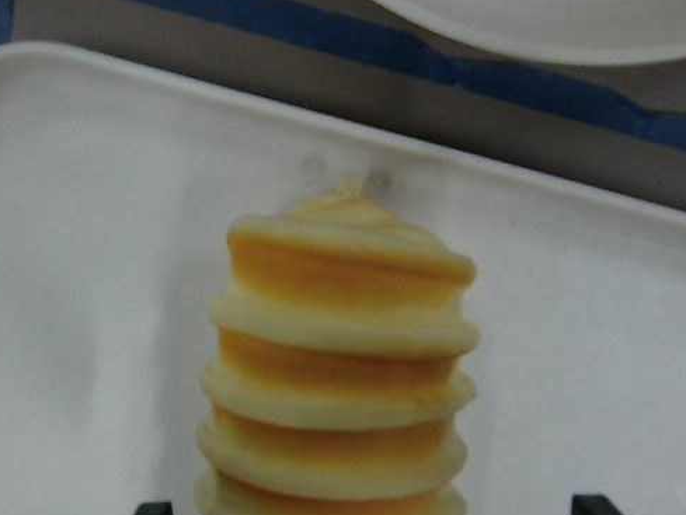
In camera coordinates, the bread near <337, 404> has a depth of 0.13 m.
From the viewpoint of this photo, the point at <386, 45> is 0.17 m away.
The bread near <337, 404> and the point at <641, 507> are 0.11 m apart.
In camera coordinates, the point at <114, 303> has a depth of 0.17 m.
From where the picture was taken, the point at <185, 9> is about 0.16 m away.
The point at <641, 507> sits 0.19 m from the camera.
The estimated distance from the point at <335, 198> to the point at <185, 9> is 0.06 m.
The range from the camera to the point at <646, 110> is 0.17 m.
